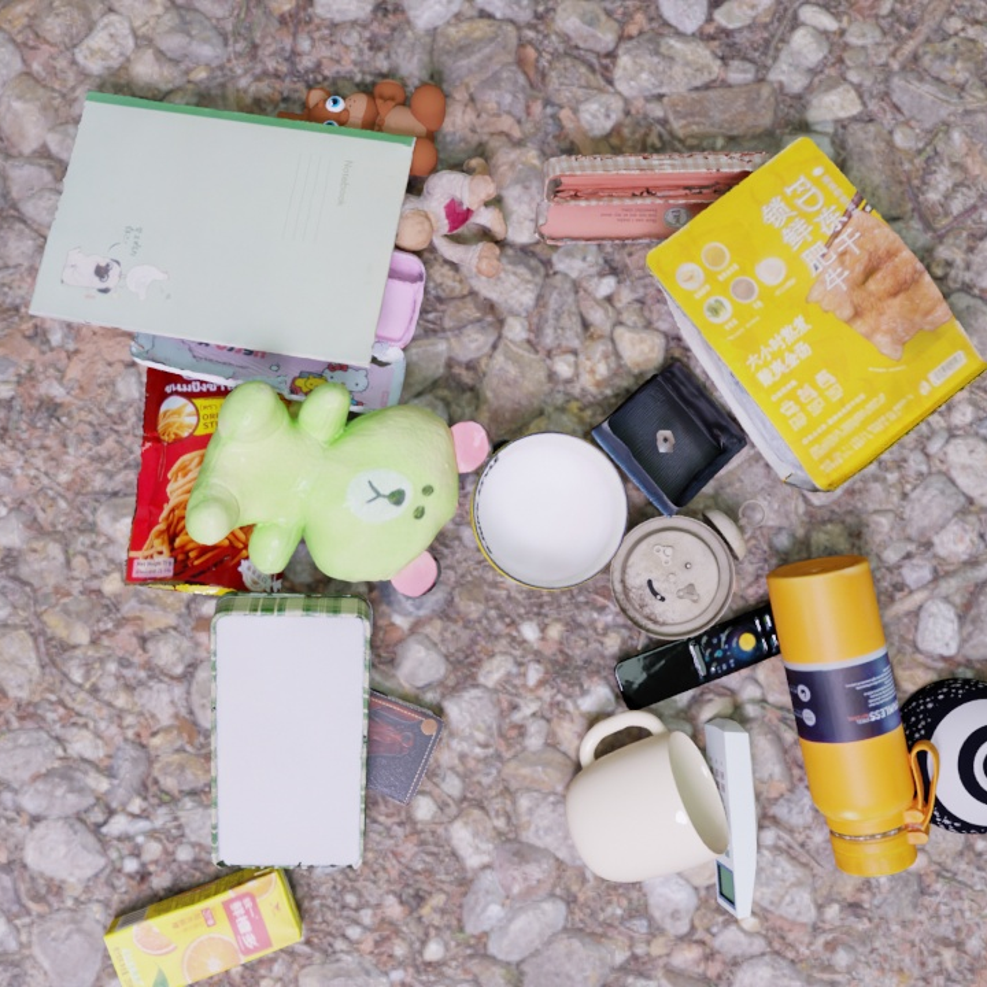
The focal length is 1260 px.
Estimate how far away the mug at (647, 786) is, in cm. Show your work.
Edges: (643, 710), (643, 881)
Real size parallel to the image plane ~ 12.6 cm
Apparent size = 881 - 710 = 171 px
Depth = focal length * real size / apparent size = 1260 * 12.6 / 171 = 92.8 cm
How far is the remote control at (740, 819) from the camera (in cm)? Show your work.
Edges: (725, 717), (742, 919)
Real size parallel to the image plane ~ 15.4 cm
Apparent size = sqrt((742 - 725)**2 + (919 - 717)**2) = 203 px
Depth = focal length * real size / apparent size = 1260 * 15.4 / 203 = 95.6 cm
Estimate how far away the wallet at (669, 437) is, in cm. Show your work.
Edges: (627, 478), (713, 398)
Real size parallel to the image plane ~ 8.9 cm
Apparent size = sqrt((713 - 627)**2 + (478 - 398)**2) = 117 px
Depth = focal length * real size / apparent size = 1260 * 8.9 / 117 = 95.8 cm
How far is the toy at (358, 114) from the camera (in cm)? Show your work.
Edges: (280, 112), (423, 178)
Real size parallel to the image plane ~ 12.1 cm
Apparent size = sqrt((423 - 280)**2 + (178 - 112)**2) = 157 px
Depth = focal length * real size / apparent size = 1260 * 12.1 / 157 = 97.1 cm
